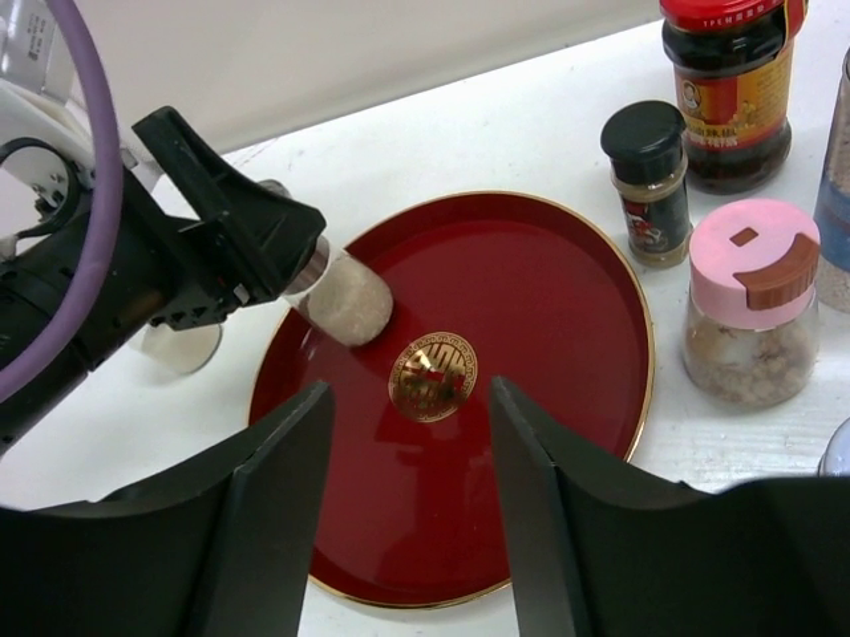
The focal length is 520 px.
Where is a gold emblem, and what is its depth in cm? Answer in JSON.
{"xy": [434, 372], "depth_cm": 37.7}
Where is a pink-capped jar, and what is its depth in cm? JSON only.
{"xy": [751, 325], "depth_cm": 22.1}
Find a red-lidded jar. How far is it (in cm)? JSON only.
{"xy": [731, 47], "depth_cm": 25.9}
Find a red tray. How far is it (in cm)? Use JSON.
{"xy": [509, 285], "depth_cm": 38.5}
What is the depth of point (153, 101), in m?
0.723
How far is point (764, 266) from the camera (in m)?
0.204
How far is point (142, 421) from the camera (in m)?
0.510
